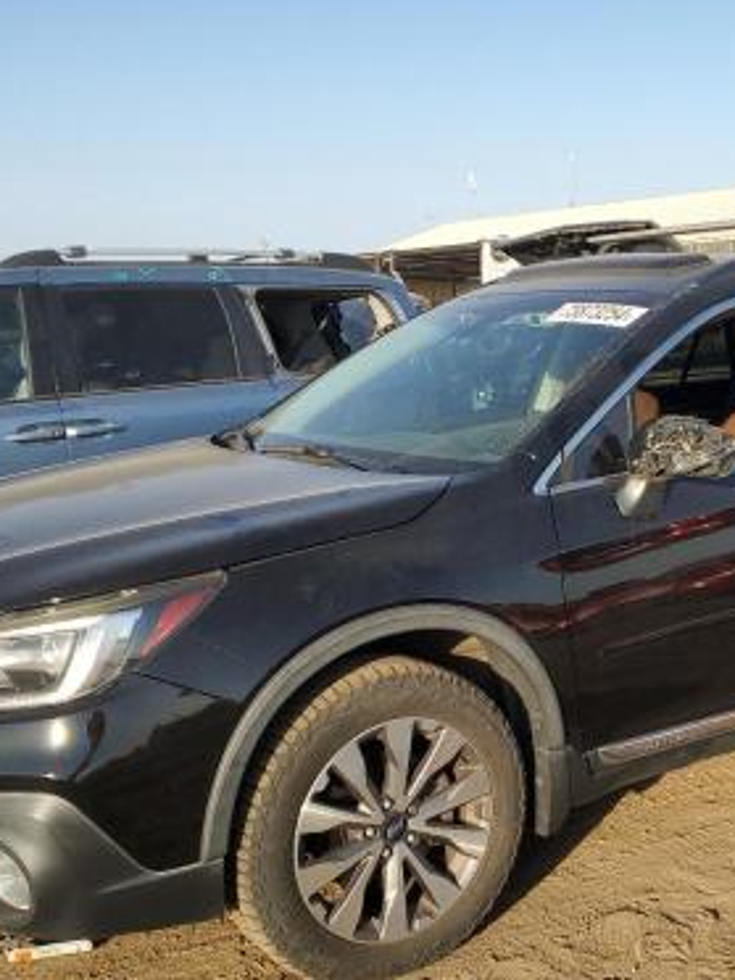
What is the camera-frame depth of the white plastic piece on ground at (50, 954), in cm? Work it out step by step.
Edge pixels: (5, 957), (94, 946)
Actual size parallel to the image plane ≈ 23.6 cm
Apparent size = sqrt((94 - 5)^2 + (957 - 946)^2) = 90 px
Focal length ≈ 1230 px
Depth = focal length * actual size / apparent size = 1230 * 23.6 / 90 = 322.5 cm
